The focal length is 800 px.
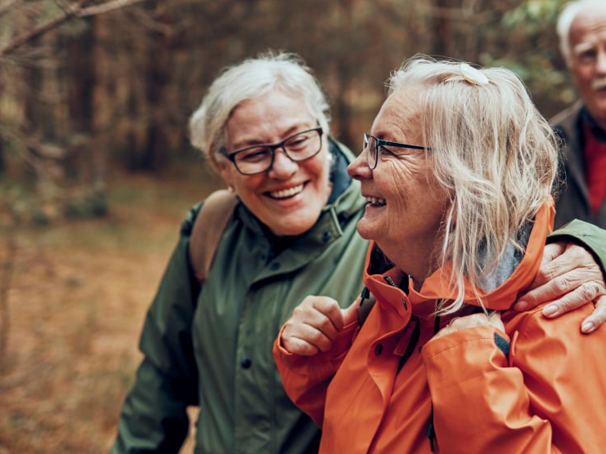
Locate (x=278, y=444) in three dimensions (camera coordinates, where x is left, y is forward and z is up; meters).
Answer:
(0.07, 2.14, -0.59)

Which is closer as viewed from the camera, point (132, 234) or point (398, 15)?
point (132, 234)

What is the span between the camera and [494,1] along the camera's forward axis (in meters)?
9.76

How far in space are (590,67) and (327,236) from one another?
1.53 metres

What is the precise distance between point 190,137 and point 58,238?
9442mm

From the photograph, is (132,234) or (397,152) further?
(132,234)

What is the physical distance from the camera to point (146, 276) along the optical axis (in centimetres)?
1021

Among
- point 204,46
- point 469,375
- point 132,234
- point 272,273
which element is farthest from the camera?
point 204,46

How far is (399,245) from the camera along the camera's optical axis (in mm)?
1647

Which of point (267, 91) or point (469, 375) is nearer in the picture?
point (469, 375)

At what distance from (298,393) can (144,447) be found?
2.95 feet

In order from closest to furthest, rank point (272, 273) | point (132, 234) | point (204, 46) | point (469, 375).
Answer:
point (469, 375) < point (272, 273) < point (132, 234) < point (204, 46)

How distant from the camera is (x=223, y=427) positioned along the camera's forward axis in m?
2.26

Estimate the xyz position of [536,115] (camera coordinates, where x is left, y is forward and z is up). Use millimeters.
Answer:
(-484, 1646, 232)

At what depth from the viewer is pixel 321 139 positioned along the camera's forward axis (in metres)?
2.37

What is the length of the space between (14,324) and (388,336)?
24.4 feet

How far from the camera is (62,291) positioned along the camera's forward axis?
9.47 meters

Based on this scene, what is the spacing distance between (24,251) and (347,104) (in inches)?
441

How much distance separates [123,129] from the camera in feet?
53.2

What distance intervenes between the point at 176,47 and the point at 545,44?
866 centimetres

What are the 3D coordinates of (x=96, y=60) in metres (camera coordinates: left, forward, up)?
(3.38, 13.75, 2.73)

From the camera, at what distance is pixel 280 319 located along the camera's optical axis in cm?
221

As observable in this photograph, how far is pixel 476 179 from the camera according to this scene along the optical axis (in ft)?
5.01
